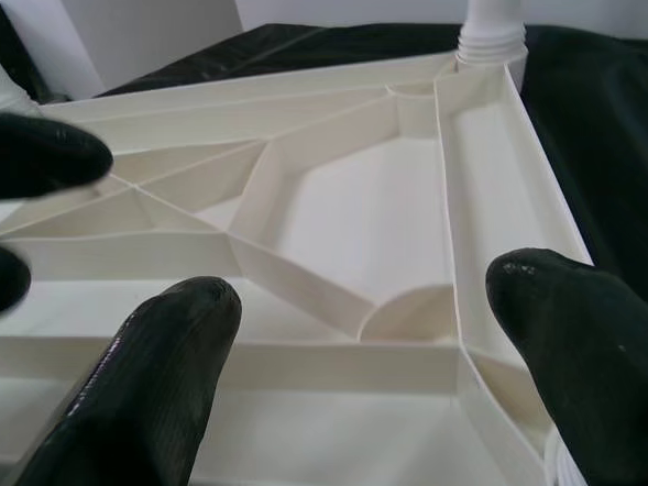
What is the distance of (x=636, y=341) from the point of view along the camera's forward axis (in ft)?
0.205

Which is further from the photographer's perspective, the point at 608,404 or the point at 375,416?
the point at 375,416

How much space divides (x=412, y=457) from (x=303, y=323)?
0.227 ft

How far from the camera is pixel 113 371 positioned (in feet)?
0.204

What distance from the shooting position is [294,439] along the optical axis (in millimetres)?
138

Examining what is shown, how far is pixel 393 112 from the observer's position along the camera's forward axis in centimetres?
31.3

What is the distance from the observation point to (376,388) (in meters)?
0.148

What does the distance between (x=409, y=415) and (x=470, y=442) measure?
20 millimetres

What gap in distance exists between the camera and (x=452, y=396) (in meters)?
0.144

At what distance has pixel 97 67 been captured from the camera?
35.07 inches

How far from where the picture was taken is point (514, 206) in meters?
0.209

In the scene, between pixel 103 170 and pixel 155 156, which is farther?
pixel 155 156

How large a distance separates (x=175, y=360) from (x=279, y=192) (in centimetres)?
21.4

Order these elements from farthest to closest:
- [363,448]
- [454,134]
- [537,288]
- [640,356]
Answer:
[454,134] > [363,448] > [537,288] > [640,356]

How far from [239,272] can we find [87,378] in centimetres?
15.0

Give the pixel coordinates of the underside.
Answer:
(304, 280)

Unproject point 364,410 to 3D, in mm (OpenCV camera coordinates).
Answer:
(13, 55, 145)

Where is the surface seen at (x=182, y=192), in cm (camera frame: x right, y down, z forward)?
(-8.7, -3.1, 27.3)
